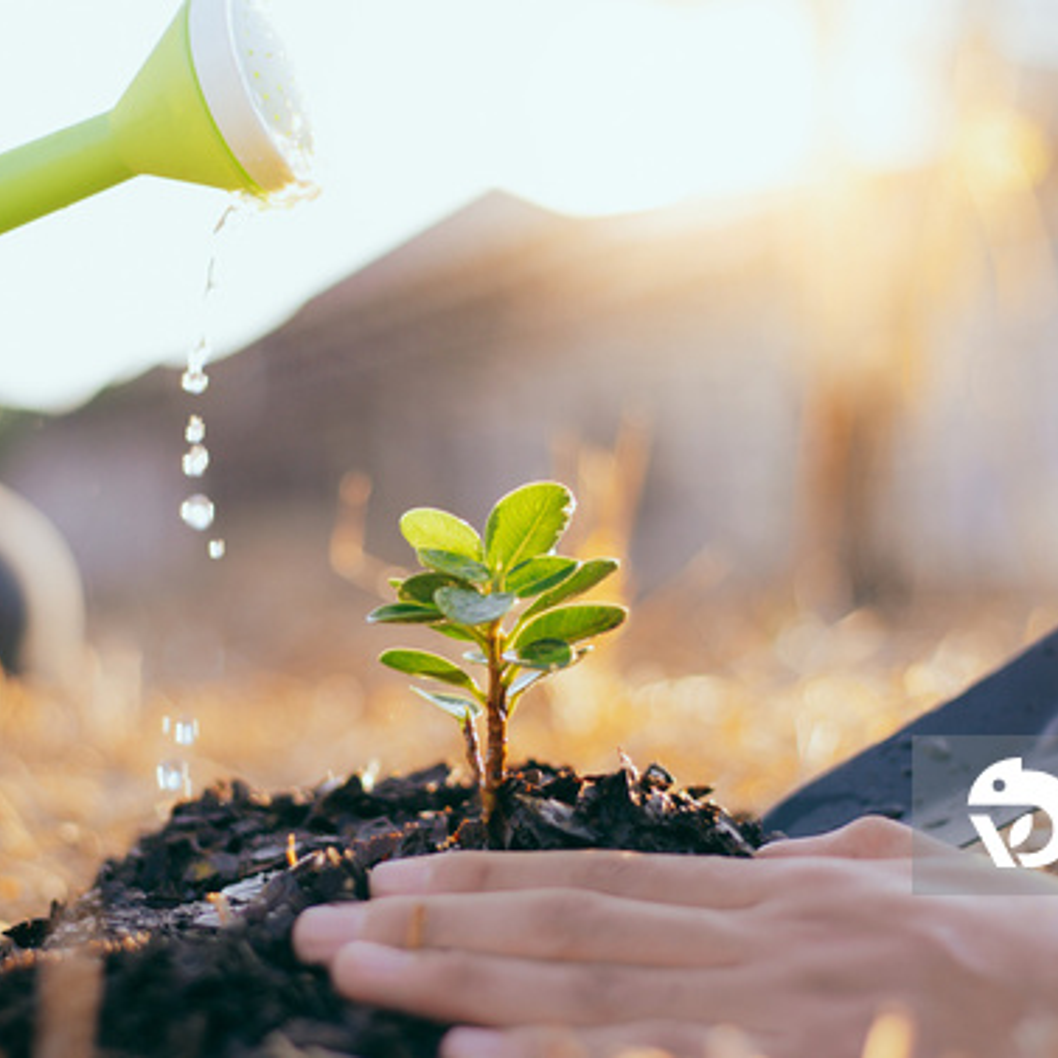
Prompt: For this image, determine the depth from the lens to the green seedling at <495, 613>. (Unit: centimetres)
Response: About 46.4 centimetres.

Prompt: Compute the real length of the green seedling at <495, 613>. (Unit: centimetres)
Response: About 9.1 centimetres.

